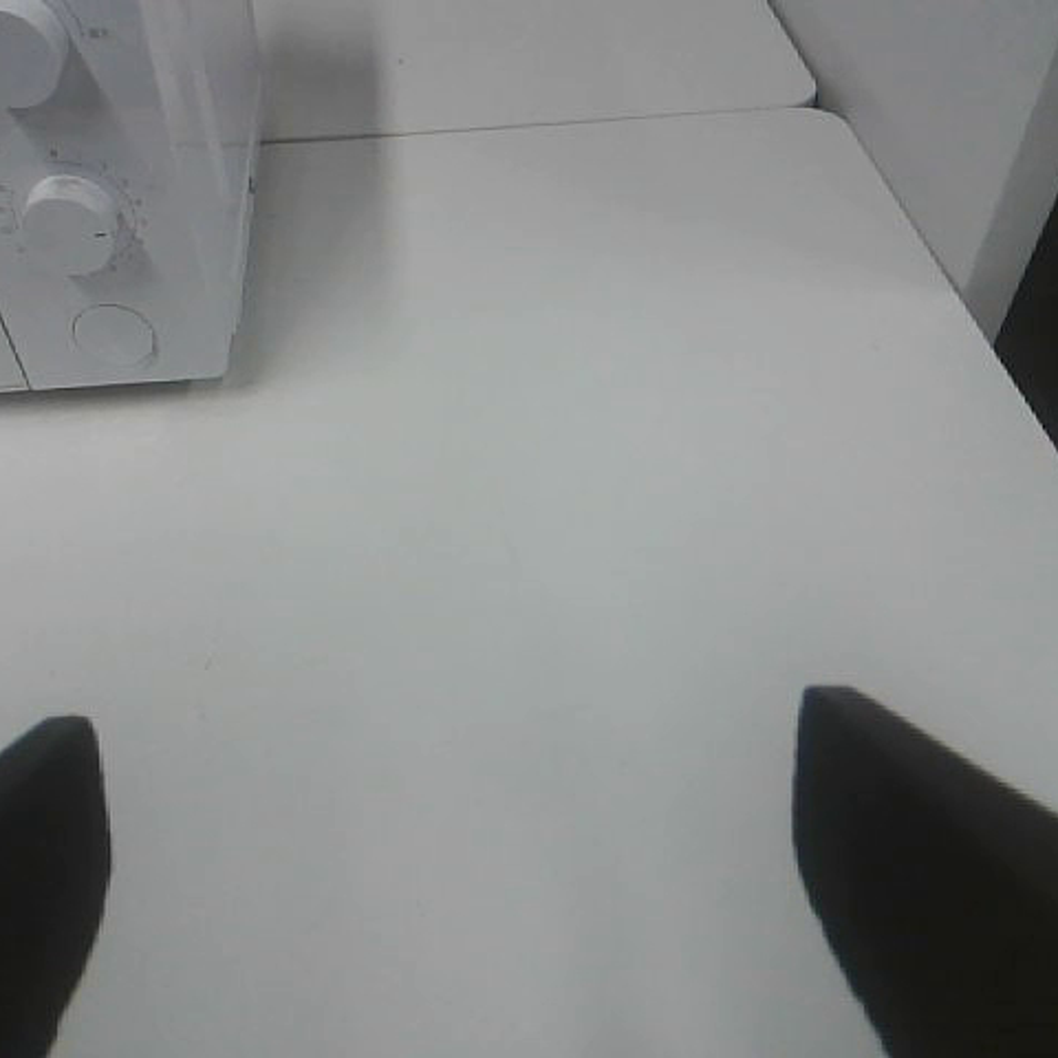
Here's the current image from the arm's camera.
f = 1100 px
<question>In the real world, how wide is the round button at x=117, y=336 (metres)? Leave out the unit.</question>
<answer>0.036</answer>
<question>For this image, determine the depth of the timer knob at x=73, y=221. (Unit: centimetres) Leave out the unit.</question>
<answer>43.6</answer>
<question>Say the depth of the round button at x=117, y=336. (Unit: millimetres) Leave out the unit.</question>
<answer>498</answer>
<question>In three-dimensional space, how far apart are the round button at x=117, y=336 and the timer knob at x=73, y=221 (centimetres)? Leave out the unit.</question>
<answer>7.2</answer>
